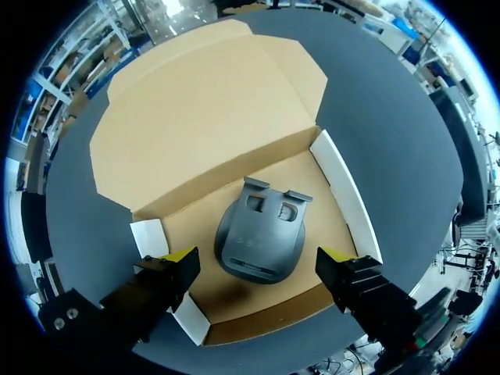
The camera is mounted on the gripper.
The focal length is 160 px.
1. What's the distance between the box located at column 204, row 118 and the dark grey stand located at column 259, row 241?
approx. 11.6 cm
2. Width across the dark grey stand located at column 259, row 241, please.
approx. 8.4 cm
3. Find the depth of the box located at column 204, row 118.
approx. 12.6 cm
